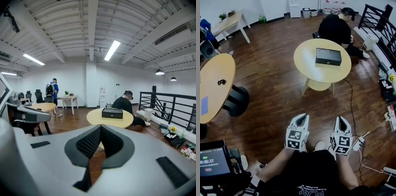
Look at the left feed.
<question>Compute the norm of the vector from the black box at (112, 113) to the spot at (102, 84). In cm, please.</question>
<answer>278.3 cm or so.</answer>
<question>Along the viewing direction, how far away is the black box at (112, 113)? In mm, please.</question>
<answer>Roughly 621 mm from the viewpoint.</answer>
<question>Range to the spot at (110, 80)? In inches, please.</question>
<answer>128.1 in from the camera.</answer>
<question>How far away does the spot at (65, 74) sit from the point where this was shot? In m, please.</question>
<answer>Looks like 2.965 m.</answer>
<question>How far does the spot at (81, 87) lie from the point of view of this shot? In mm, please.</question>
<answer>The camera is 3179 mm from the spot at (81, 87).</answer>
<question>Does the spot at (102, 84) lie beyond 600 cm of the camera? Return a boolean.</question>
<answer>false</answer>
